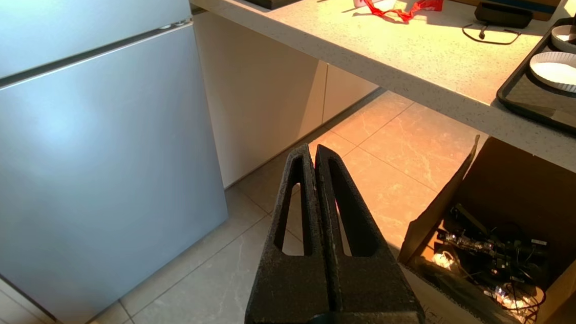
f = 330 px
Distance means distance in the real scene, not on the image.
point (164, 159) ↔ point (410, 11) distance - 71 cm
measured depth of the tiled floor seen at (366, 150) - 159 cm
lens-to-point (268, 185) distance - 144 cm
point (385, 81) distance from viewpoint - 53 cm
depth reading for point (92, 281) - 96 cm
